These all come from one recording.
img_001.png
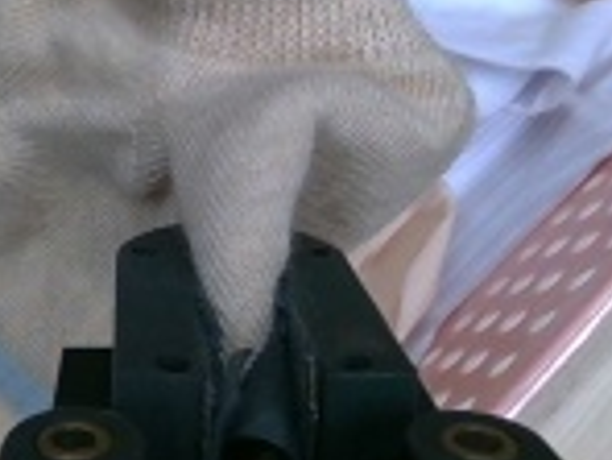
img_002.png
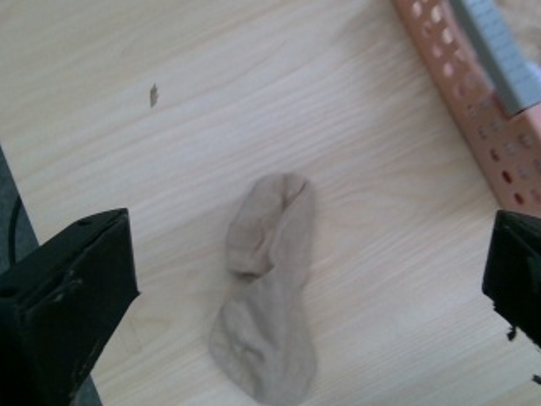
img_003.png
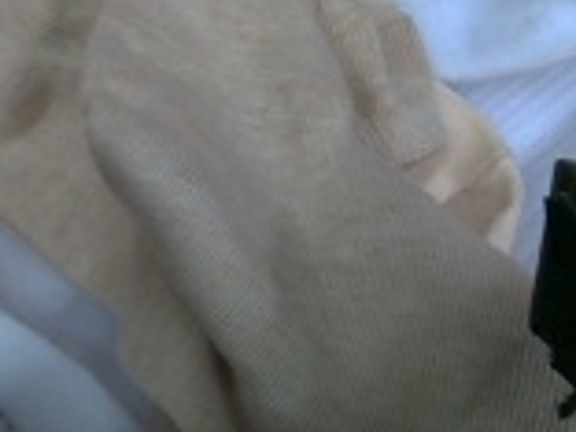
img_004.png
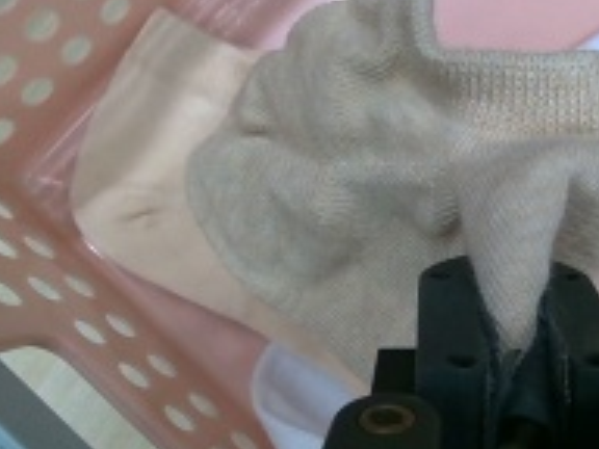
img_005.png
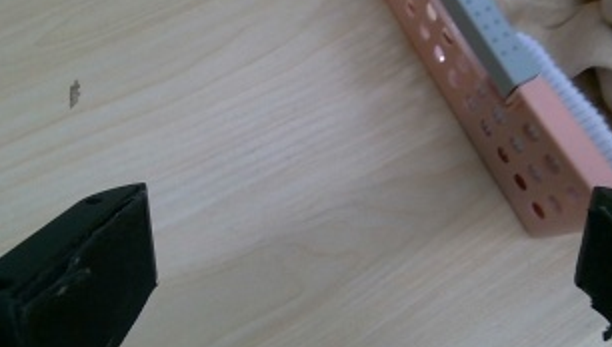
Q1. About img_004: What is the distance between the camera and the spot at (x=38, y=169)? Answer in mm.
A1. 218 millimeters or so.

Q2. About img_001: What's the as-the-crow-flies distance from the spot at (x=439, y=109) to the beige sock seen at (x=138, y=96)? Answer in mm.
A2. That's roughly 33 millimeters.

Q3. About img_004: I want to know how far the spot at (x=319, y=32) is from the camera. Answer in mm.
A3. About 118 millimeters.

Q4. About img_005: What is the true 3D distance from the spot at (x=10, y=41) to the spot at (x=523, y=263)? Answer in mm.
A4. My estimate is 301 millimeters.

